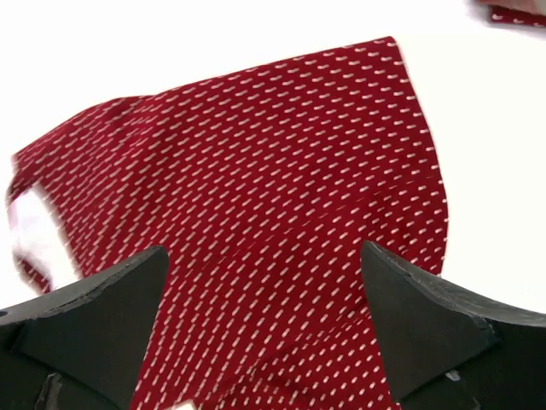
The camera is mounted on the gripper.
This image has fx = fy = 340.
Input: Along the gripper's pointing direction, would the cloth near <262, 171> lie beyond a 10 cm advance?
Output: yes
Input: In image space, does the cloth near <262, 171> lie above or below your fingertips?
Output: above
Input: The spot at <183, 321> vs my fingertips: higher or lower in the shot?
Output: lower
